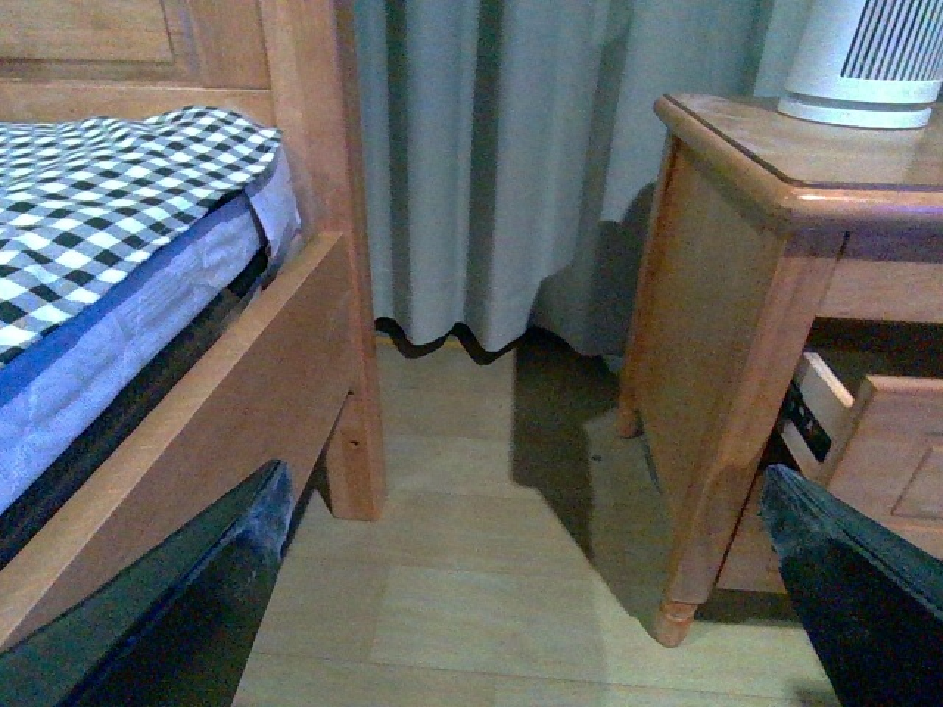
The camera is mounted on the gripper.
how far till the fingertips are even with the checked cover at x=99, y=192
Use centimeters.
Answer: ~25.3 centimetres
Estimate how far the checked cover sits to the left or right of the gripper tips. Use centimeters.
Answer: left by 21.7 centimetres
